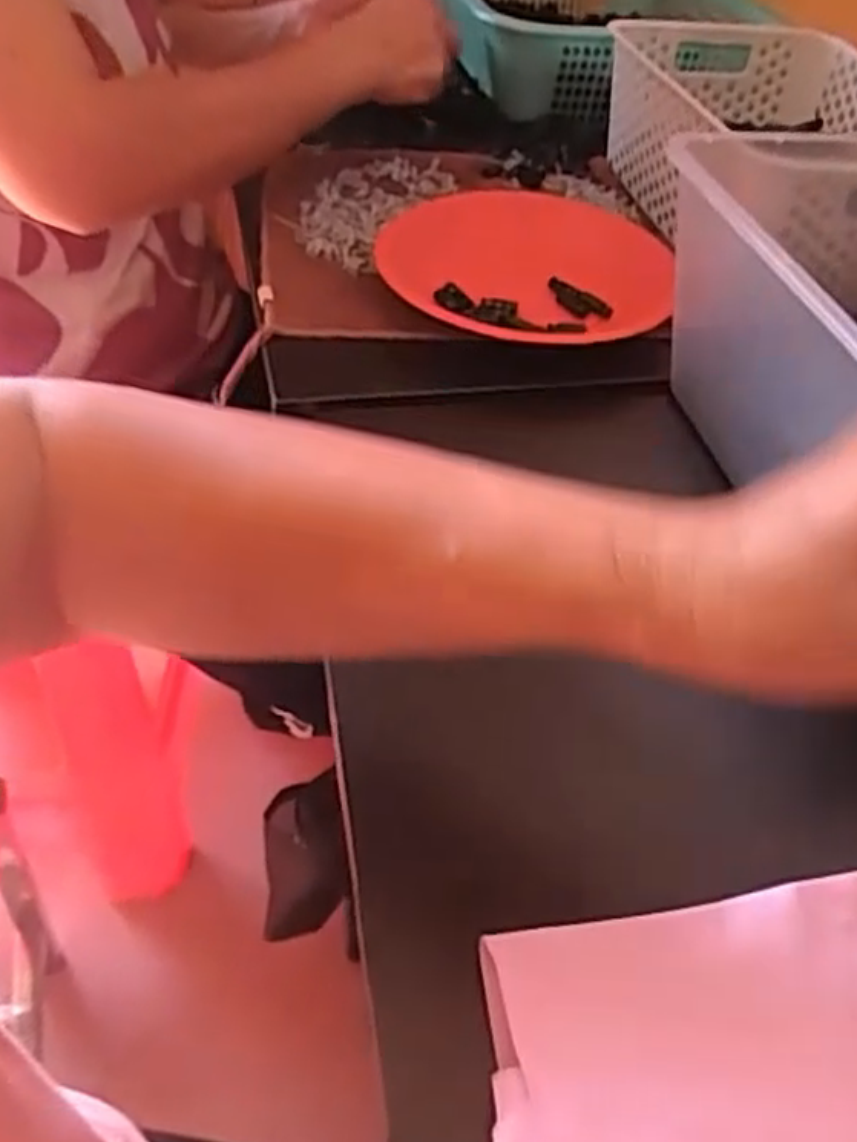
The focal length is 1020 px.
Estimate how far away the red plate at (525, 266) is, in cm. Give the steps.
Edge pixels: (373, 262), (675, 262)
True size ≈ 19.7 cm
Apparent size = 675 - 373 = 302 px
Distance = focal length × true size / apparent size = 1020 × 19.7 / 302 = 66.5 cm
